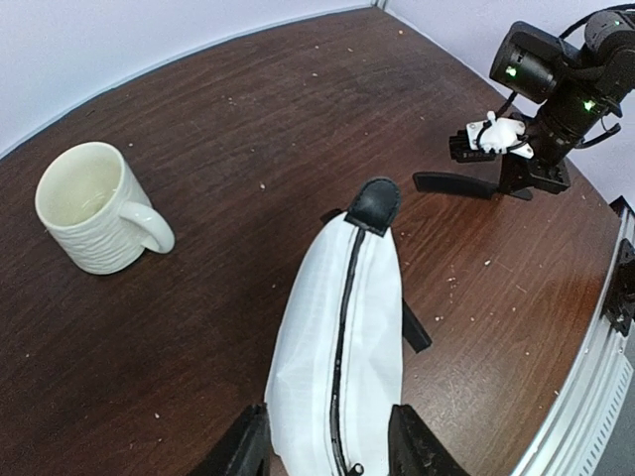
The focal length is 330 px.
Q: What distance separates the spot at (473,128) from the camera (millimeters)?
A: Depth: 342 mm.
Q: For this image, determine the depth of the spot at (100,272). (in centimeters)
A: That's 27.0 cm.
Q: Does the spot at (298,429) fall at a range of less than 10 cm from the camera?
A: nope
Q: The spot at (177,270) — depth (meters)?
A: 0.296 m from the camera.
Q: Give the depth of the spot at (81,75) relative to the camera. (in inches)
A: 13.9 in or so.
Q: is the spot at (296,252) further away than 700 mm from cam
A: nope
